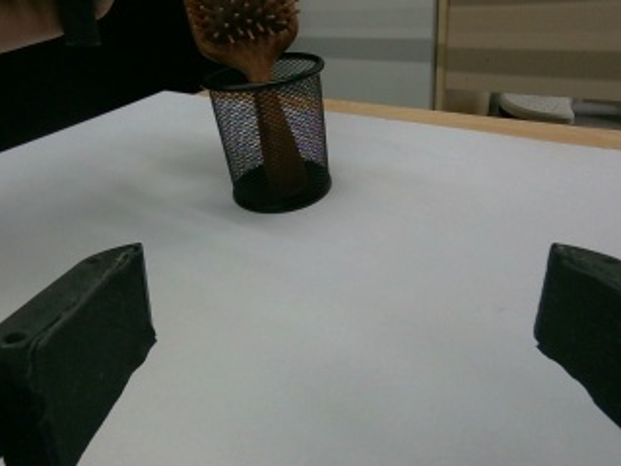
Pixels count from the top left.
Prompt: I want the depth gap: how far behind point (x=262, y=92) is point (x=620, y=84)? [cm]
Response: 90.3 centimetres

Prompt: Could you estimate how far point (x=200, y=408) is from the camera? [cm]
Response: 19.0 centimetres

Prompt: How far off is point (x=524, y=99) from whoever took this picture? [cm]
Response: 179.4 centimetres

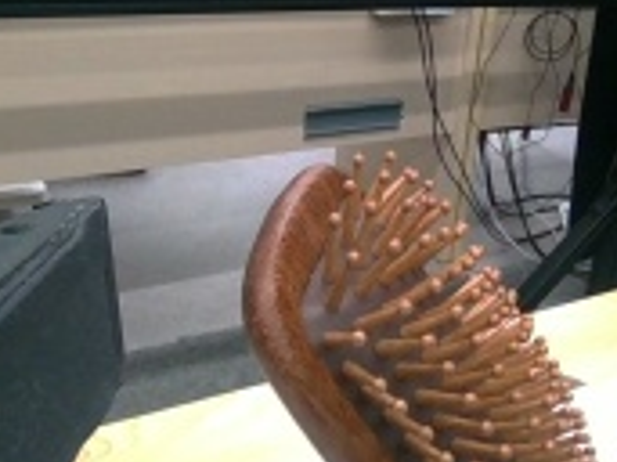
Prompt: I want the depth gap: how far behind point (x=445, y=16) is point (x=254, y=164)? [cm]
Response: 73.0 centimetres

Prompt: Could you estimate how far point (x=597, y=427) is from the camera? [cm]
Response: 41.9 centimetres

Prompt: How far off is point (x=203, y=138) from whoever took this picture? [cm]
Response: 145.1 centimetres

